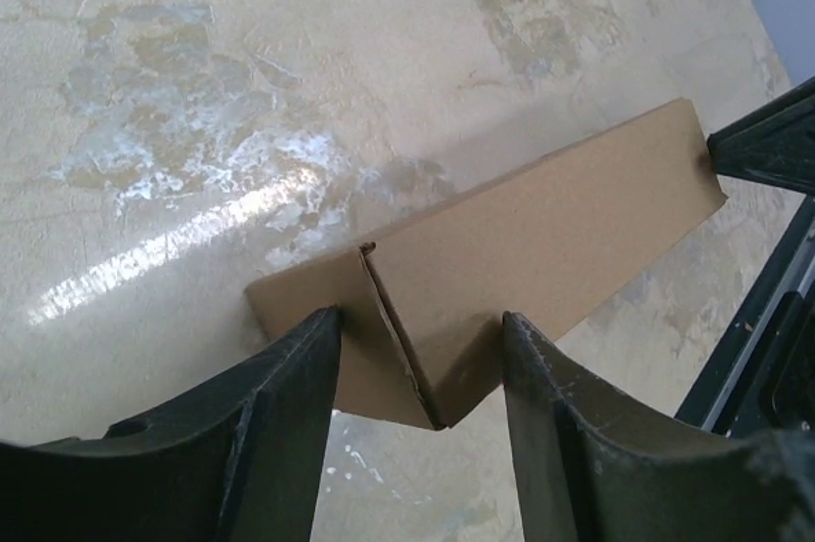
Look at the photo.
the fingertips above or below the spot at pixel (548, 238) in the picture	below
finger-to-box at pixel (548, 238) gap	4.9 cm
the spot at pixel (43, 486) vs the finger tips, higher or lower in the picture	lower
